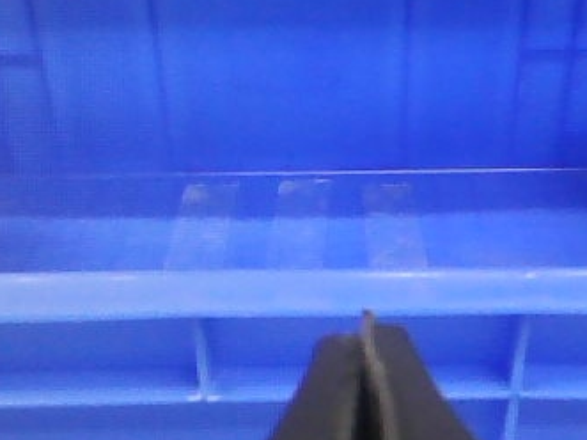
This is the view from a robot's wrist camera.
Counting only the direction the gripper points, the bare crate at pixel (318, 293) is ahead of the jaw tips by 49 mm.
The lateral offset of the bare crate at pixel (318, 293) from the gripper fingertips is 8 mm left.
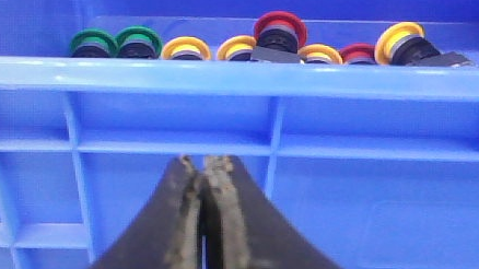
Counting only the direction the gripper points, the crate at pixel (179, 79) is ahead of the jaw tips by 46 mm.
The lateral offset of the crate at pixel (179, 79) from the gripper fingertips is 5 mm left.
